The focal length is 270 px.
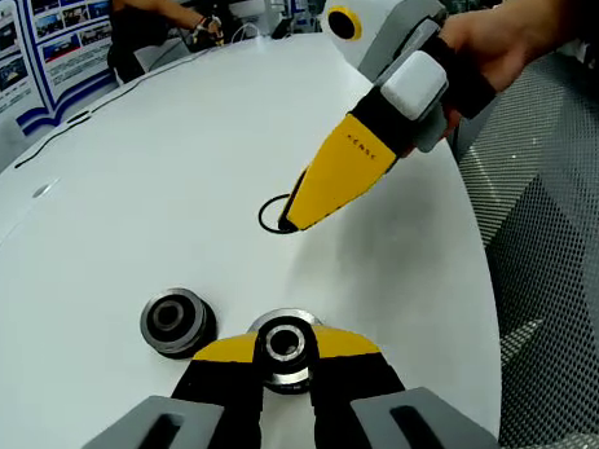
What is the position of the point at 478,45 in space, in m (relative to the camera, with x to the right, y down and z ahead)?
(0.118, -0.110, 0.120)

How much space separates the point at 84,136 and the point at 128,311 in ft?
1.872

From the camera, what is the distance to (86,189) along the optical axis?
0.950 feet

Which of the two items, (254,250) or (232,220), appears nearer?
(254,250)

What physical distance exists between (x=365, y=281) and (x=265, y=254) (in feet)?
0.232

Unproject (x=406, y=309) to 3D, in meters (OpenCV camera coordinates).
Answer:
(0.064, 0.051, 0.149)

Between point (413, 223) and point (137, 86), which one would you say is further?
point (137, 86)

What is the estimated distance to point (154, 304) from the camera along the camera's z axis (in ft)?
0.466

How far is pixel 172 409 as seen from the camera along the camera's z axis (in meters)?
0.058

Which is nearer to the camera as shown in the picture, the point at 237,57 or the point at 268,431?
the point at 268,431

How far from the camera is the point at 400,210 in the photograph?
20.9cm

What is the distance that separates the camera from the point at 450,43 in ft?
0.381

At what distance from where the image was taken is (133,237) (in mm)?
214

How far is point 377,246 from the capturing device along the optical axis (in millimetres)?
186

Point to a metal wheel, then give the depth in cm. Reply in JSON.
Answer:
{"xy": [285, 342], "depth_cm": 12.6}

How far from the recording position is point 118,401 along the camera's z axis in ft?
0.366

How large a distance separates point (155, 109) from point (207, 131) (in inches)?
10.03
